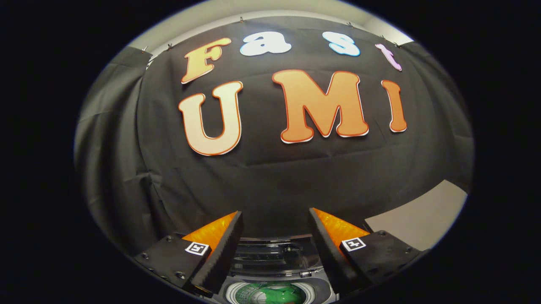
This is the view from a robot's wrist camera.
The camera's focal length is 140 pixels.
Looking through the camera, the spot at <250, 116> is about 495 mm away.
The spot at <331, 130> is at a depth of 476 mm.
The distance from the camera to the spot at <329, 212> is 545 mm.
From where the picture was taken, the spot at <165, 104> is about 521 mm away.
The spot at <167, 218> and the spot at <336, 66> differ in depth, and the closer of them is the spot at <336, 66>.
The distance between the lens and the spot at <200, 137> is 530 mm.
Taking depth into account, the spot at <200, 137> and the spot at <336, 66> are 698 mm apart.
